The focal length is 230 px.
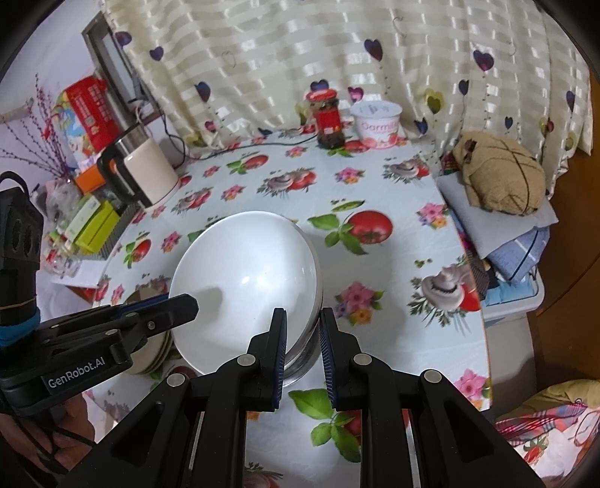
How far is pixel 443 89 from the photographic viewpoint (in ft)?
1.25

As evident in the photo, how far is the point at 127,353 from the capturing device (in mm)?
79

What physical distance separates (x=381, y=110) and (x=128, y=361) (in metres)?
0.54

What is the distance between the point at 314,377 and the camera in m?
0.22

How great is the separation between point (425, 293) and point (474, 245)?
0.37 metres

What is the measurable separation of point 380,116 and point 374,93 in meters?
0.18

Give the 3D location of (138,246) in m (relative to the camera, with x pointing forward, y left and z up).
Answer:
(0.465, 0.392, 0.021)

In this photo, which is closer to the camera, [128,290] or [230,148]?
[128,290]

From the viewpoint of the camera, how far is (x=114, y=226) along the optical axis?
539mm

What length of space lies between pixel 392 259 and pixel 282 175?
296mm

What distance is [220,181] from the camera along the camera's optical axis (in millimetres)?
517

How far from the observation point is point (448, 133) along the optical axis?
19.01 inches

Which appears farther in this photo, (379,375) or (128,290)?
(128,290)

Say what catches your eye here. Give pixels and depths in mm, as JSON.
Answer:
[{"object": "table", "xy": [405, 233], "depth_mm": 302}, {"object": "striped cream curtain", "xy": [300, 56], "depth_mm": 386}]

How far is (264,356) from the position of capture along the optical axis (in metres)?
0.08

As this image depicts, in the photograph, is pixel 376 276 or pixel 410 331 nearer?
pixel 410 331

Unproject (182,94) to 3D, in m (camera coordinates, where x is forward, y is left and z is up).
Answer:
(0.475, 0.332, 0.458)

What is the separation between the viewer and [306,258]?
146 millimetres
